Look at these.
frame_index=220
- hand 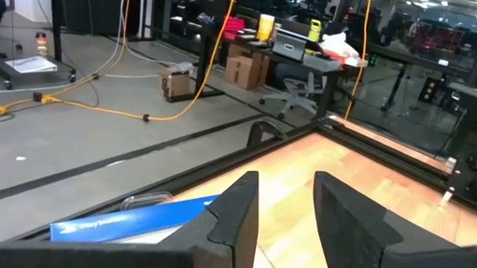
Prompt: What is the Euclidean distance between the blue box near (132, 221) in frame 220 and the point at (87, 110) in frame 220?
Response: 8.7 ft

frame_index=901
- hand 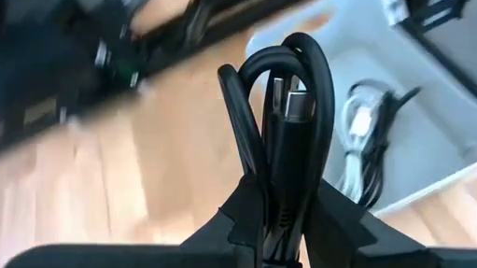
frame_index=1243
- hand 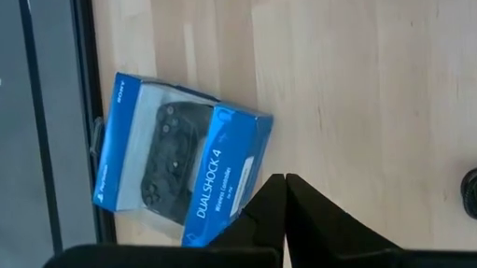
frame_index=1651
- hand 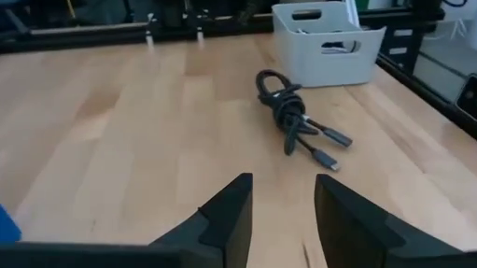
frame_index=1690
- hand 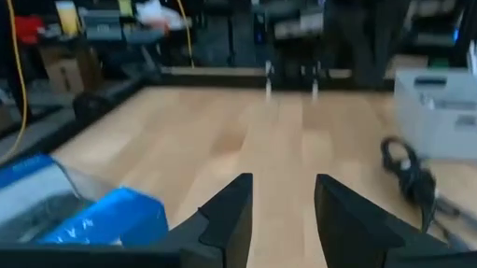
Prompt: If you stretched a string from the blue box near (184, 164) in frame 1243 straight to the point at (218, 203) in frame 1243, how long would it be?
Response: 0.2 ft

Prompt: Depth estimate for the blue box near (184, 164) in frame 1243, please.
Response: 1.2 ft

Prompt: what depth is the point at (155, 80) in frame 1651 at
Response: 1.7 ft

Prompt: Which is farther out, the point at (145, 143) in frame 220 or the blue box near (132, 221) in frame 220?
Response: the point at (145, 143) in frame 220

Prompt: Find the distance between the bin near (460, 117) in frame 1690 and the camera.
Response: 1.2 ft

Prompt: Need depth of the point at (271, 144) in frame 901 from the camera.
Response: 0.3 ft

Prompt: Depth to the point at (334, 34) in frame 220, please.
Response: 8.0 ft

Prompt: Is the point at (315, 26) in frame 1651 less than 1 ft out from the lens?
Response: no

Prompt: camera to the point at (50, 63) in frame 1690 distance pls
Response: 11.0 ft

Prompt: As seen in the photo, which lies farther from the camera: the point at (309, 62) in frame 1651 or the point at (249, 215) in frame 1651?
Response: the point at (309, 62) in frame 1651

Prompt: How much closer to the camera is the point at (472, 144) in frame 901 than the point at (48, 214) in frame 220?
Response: 4.2 ft

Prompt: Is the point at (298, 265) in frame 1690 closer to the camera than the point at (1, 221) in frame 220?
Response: yes

